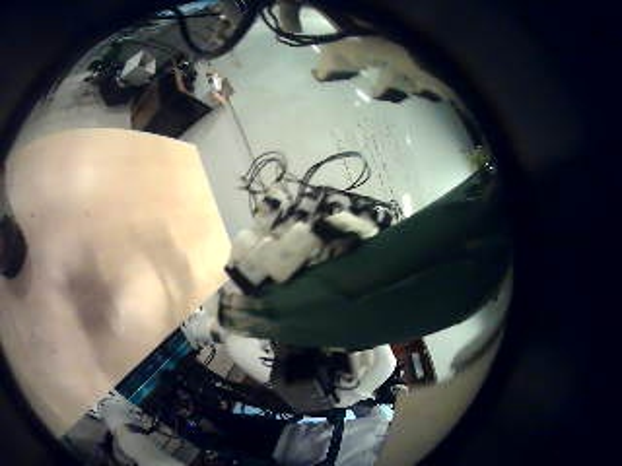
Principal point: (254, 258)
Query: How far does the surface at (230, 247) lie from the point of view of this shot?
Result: Around 79.4cm
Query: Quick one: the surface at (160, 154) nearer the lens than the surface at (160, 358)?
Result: No
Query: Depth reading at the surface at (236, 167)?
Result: Around 106.6cm
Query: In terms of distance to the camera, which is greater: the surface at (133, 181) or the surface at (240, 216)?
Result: The surface at (240, 216)
